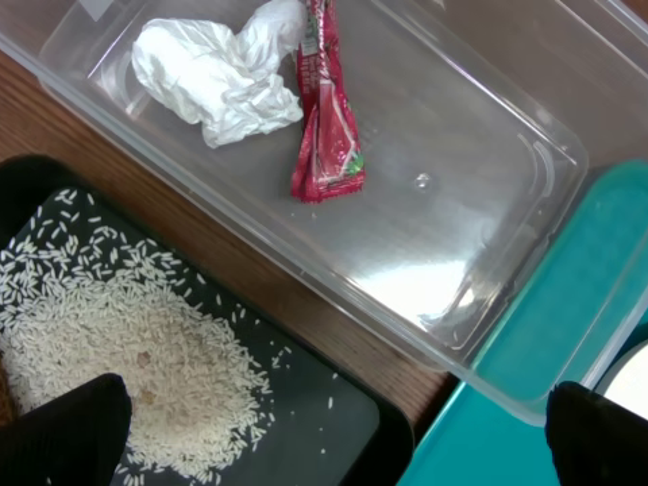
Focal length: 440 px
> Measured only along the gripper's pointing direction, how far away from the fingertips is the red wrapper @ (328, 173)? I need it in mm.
170mm from the fingertips.
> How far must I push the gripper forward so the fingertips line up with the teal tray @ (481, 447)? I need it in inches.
Around 5.1in forward.
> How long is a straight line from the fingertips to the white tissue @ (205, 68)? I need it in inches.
Approximately 7.4in.
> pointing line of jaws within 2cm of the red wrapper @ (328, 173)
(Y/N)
Y
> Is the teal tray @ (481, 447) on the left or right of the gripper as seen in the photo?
My answer: right.
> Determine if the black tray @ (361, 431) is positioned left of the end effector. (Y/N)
N
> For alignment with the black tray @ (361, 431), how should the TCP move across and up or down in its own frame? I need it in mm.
Move 13mm right and 157mm down.
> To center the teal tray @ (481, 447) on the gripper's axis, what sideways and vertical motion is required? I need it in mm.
You'd move 93mm right and 175mm down.
